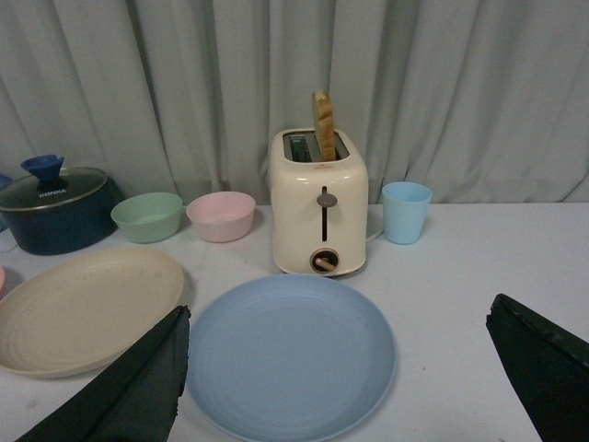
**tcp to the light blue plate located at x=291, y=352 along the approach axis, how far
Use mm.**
About 207 mm along the axis.

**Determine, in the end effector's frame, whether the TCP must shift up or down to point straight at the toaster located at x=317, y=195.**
In the end effector's frame, the vertical direction toward the toaster located at x=317, y=195 is down.

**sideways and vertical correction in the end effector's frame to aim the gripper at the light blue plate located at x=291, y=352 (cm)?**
Move the gripper 1.3 cm left and 25.7 cm down.

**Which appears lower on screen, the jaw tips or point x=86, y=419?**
Point x=86, y=419 is lower in the photo.

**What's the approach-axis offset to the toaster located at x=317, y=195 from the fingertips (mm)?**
336 mm forward.

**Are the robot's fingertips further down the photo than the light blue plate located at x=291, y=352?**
No.

